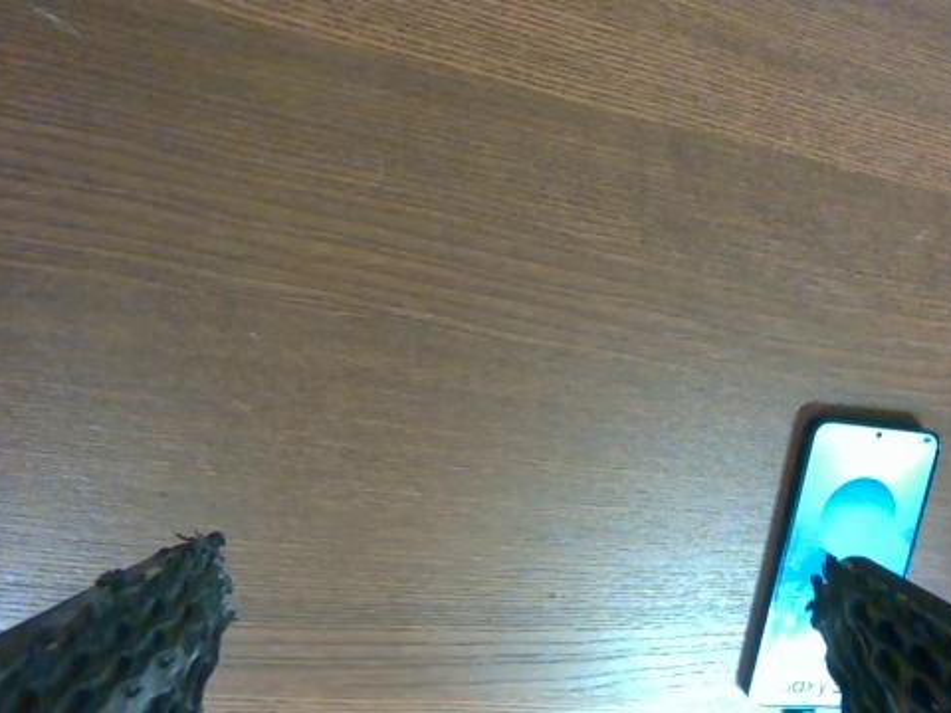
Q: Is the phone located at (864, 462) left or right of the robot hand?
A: right
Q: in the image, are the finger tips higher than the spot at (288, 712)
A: yes
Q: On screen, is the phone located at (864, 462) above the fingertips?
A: yes
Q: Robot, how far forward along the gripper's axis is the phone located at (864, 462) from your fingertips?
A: around 7.7 in
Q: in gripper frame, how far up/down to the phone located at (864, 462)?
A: 4.6 in down
